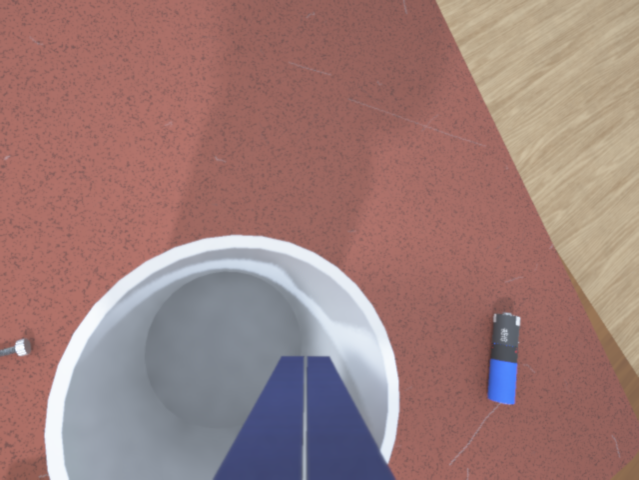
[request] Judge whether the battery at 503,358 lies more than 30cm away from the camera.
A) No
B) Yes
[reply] A)
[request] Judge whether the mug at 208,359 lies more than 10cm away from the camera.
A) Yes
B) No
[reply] A)
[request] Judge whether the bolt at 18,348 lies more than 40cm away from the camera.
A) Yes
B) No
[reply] B)
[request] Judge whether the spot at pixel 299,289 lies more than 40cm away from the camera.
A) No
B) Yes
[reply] A)
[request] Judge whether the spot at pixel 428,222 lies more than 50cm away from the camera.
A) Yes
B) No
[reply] B)
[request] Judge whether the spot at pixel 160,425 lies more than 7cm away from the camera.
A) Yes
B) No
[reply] A)
